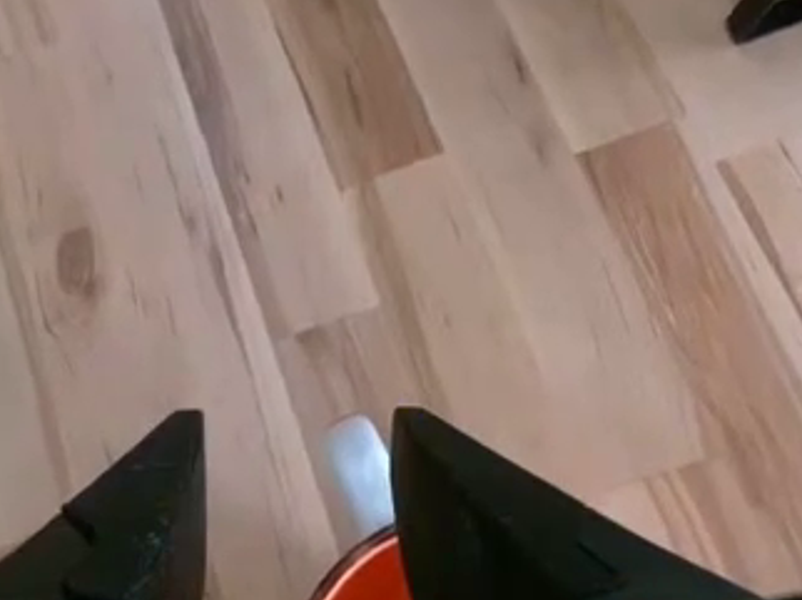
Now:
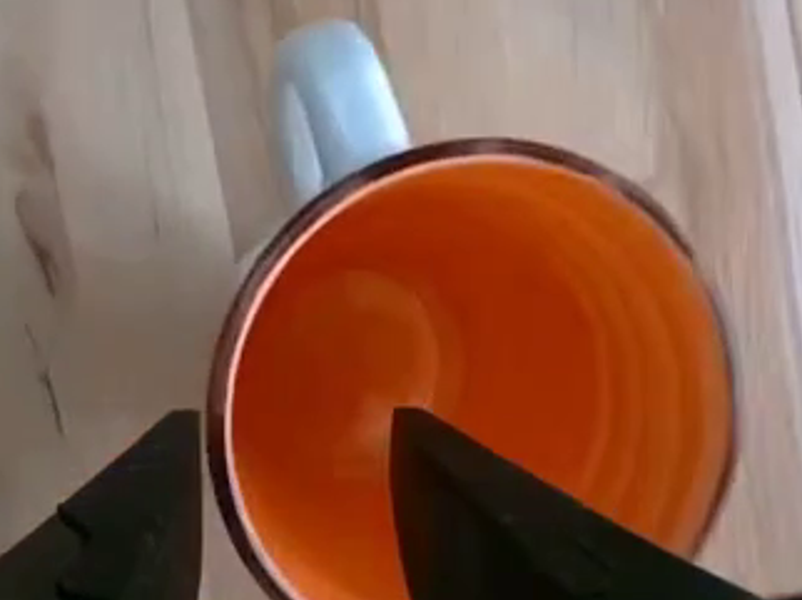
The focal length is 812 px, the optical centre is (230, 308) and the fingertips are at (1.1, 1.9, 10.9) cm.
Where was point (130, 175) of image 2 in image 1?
[255, 507]
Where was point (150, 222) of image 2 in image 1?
[274, 544]
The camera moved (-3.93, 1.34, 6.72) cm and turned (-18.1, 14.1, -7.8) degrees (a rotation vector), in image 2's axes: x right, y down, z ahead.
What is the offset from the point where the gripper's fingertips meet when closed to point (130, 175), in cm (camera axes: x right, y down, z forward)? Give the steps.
Same point in image 1: (255, 507)
Lens distortion: small
With the camera's turn undone = (255, 507) rotated by (18.1, -14.1, 7.8) degrees = (43, 235)
Parallax in x = 43 - 130 = -87 px
Pixels from centre = 43 - 230 = -187 px
Depth = (focal length * move right - pixels from centre * move ahead) / parallax = (812 * (-3.93) - (-187) * 6.72) / (-87) = (-3191.16 - (-1256.64)) / (-87) = -1934.52 / (-87) = 22.2 cm
Right of the camera = (x - centre x) * depth / focal length = (130 - 230) * 22.2 / 812 = -2.7 cm
Down from the camera = (y - centre y) * depth / focal length = (175 - 308) * 22.2 / 812 = -3.6 cm
Offset = (right, down, depth) - fingertips = (-2.7, -3.6, 22.2) - (1.1, 1.9, 10.9) = (-3.8, -5.5, 11.3) cm
Is that point where the fingertips would close? no
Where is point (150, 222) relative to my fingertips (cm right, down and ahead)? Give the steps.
Same point in image 1: (274, 544)
Lens distortion: small
With the camera's turn undone = (274, 544) rotated by (18.1, -14.1, 7.8) degrees = (59, 273)
Parallax in x = 59 - 150 = -91 px
Pixels from centre = 59 - 230 = -171 px
Depth = (focal length * move right - pixels from centre * move ahead) / parallax = (812 * (-3.93) - (-171) * 6.72) / (-91) = (-3191.16 - (-1149.12)) / (-91) = -2042.04 / (-91) = 22.4 cm
Right of the camera = (x - centre x) * depth / focal length = (150 - 230) * 22.4 / 812 = -2.2 cm
Down from the camera = (y - centre y) * depth / focal length = (222 - 308) * 22.4 / 812 = -2.4 cm
Offset = (right, down, depth) - fingertips = (-2.2, -2.4, 22.4) - (1.1, 1.9, 10.9) = (-3.3, -4.3, 11.5) cm
Is that point where the fingertips would close? no
